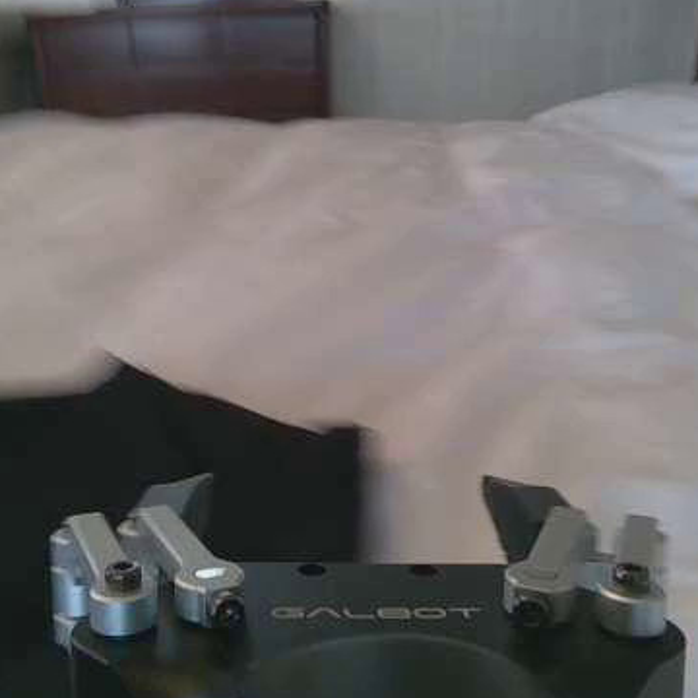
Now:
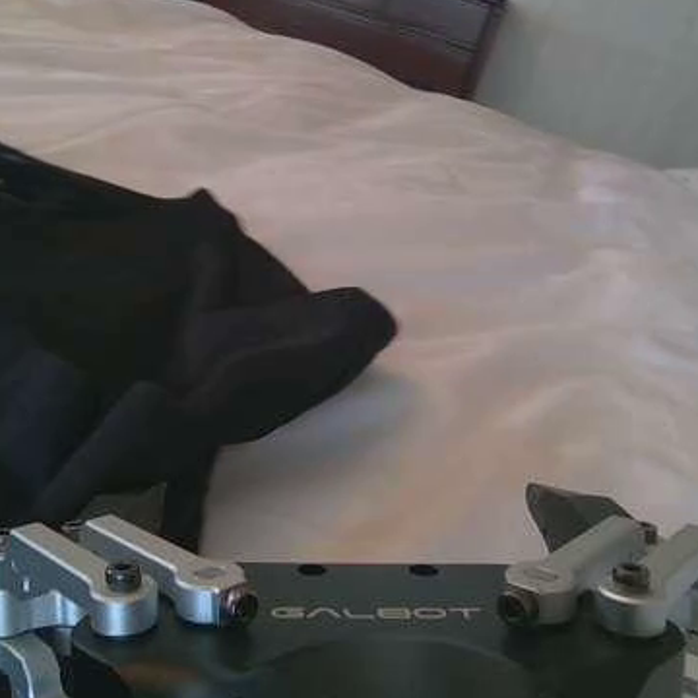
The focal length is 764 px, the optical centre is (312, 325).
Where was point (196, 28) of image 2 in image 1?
[44, 143]
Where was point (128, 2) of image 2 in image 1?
out of view
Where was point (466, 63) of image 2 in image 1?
[312, 75]
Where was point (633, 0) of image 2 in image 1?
out of view
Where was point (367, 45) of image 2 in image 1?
[215, 91]
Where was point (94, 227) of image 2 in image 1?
[8, 440]
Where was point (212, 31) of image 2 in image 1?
[61, 142]
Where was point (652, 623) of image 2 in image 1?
on the gripper
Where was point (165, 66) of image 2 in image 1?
[26, 205]
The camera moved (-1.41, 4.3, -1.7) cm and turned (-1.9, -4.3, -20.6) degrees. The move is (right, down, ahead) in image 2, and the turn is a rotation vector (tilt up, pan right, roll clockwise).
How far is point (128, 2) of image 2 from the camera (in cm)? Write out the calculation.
In image 1: out of view, so can't triangulate
Depth by eye ≈ 128.2 cm
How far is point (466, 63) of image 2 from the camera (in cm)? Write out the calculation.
In image 1: (312, 75)
Lens distortion: small
Without the rotation = (312, 75) rotated by (1.9, 4.3, 20.6) degrees = (463, 72)
Disparity in y = 72 - 63 = 9 px, too small to triangulate
Depth by eye ≈ 285.3 cm
